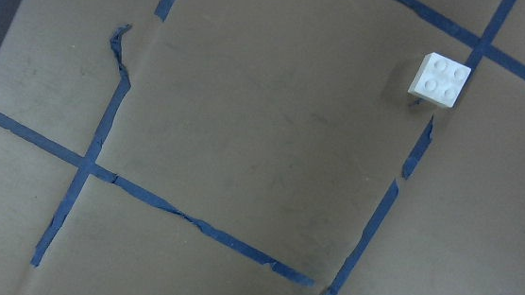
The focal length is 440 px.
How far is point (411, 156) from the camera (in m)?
0.362
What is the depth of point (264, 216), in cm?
37.2
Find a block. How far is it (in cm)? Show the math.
Location: (439, 78)
Opposite edges: (418, 70), (460, 91)
Size in pixels = sqrt((460 - 418)**2 + (91 - 70)**2) = 47 px
Actual size ~ 3.5 cm
Distance from the camera = focal length * actual size / size in pixels = 440 * 3.5 / 47 = 32.8 cm
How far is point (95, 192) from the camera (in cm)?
37.1
